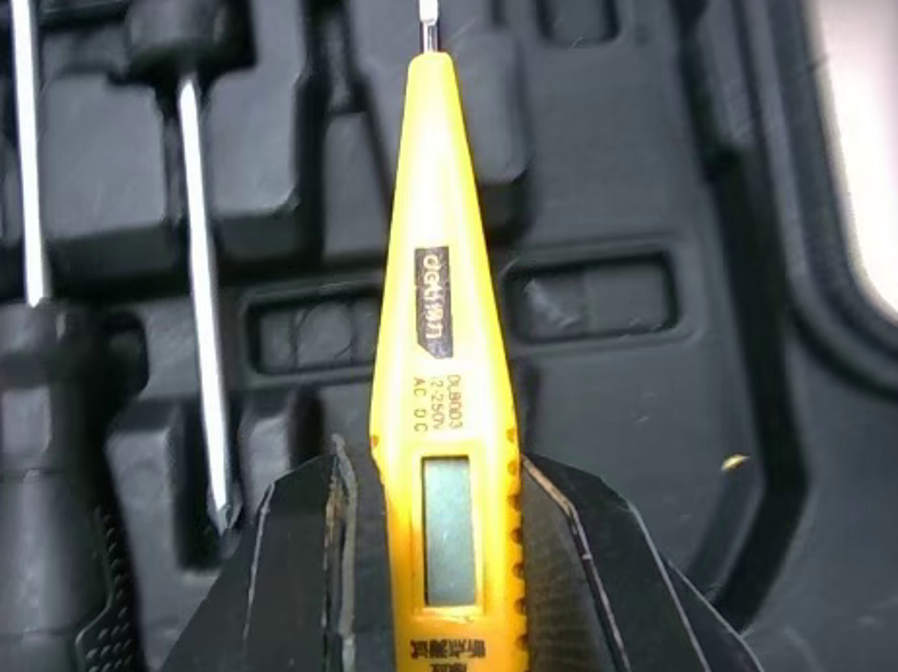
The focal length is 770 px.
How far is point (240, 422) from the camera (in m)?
0.113
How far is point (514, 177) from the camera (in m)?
0.110
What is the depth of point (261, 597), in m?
0.065
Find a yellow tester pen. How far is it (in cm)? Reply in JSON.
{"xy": [440, 303], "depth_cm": 9.8}
